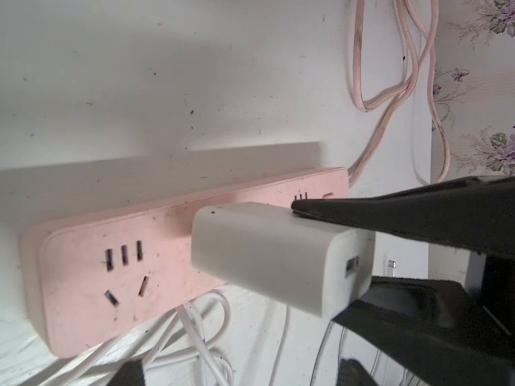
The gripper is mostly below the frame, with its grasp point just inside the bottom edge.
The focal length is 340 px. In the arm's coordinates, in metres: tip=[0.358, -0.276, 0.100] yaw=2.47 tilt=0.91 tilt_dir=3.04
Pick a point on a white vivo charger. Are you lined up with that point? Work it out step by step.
White vivo charger: pixel (300, 261)
Going straight down, the gripper lands at: (129, 315)
Error right in the image ≈ 0.022 m
Error up in the image ≈ 0.027 m
Image right, in the arm's axes = (cos(yaw), sin(yaw)) = (cos(2.47), sin(2.47)) = (-0.783, 0.622)
Image up, in the arm's axes = (-sin(yaw), cos(yaw)) = (-0.622, -0.783)
Move = error right · image right + error up · image up = 0.022 · (-0.783, 0.622) + 0.027 · (-0.622, -0.783) = (-0.034, -0.007) m
Goal = tip + move = (0.358, -0.276) + (-0.034, -0.007) = (0.324, -0.283) m
Length of the move = √((-0.034)² + (-0.007)²) = 0.035 m
Lined up (within 0.02 m)? 0.035 ≥ 0.02, so no
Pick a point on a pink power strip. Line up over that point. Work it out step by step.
Pink power strip: pixel (105, 265)
Going straight down, the gripper lands at: (129, 315)
Error right in the image ≈ -0.010 m
Error up in the image ≈ 0.021 m
Image right, in the arm's axes = (cos(yaw), sin(yaw)) = (cos(2.47), sin(2.47)) = (-0.783, 0.622)
Image up, in the arm's axes = (-sin(yaw), cos(yaw)) = (-0.622, -0.783)
Move = error right · image right + error up · image up = -0.010 · (-0.783, 0.622) + 0.021 · (-0.622, -0.783) = (-0.005, -0.023) m
Goal = tip + move = (0.358, -0.276) + (-0.005, -0.023) = (0.353, -0.299) m
Length of the move = √((-0.005)² + (-0.023)²) = 0.024 m
Lined up before moving (within 0.02 m)? 0.024 ≥ 0.02, so no
